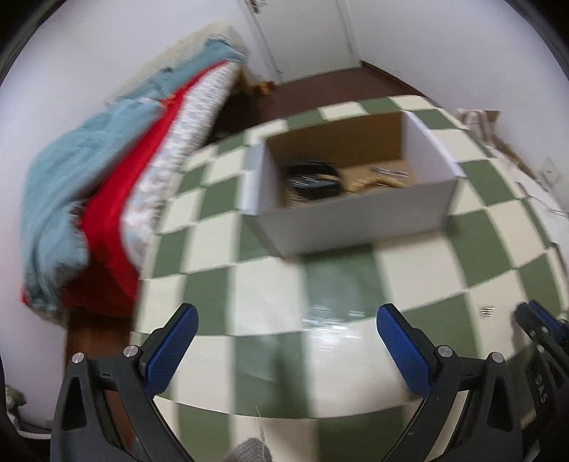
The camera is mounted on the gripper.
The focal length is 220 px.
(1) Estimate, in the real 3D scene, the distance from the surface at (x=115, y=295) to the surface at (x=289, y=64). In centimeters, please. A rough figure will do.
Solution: 224 cm.
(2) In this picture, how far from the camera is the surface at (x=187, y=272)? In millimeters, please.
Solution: 249 mm.
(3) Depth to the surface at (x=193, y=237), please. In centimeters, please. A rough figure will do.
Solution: 28 cm.
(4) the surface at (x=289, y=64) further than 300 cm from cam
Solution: Nope.
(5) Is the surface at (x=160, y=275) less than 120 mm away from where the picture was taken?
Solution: Nope.
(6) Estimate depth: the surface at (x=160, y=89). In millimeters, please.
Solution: 1333 mm.
